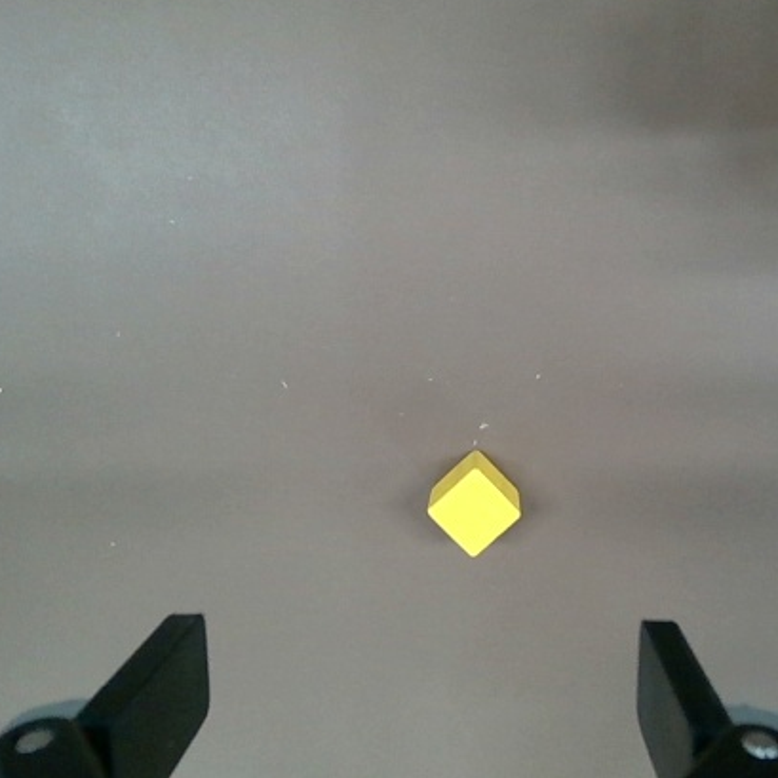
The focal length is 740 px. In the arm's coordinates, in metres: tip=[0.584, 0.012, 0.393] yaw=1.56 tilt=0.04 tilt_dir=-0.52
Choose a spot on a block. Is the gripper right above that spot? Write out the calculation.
Block: at (476, 505)
Spot straight below the gripper: (469, 368)
Offset right in the picture ≈ 0.004 m
Offset up in the picture ≈ -0.091 m
Picture right, in the arm's axes = (cos(yaw), sin(yaw)) = (cos(1.56), sin(1.56)) = (0.011, 1.000)
Picture up, in the arm's axes = (-sin(yaw), cos(yaw)) = (-1.000, 0.011)
Move = offset right · picture right + offset up · picture up = 0.004 · (0.011, 1.000) + (-0.091) · (-1.000, 0.011) = (0.091, 0.003) m
Goal = tip + move = (0.584, 0.012) + (0.091, 0.003) = (0.675, 0.015) m
Distance to move = √(0.091² + 0.003²) = 0.091 m
Lined up (within 0.02 m)? 0.091 ≥ 0.02, so no
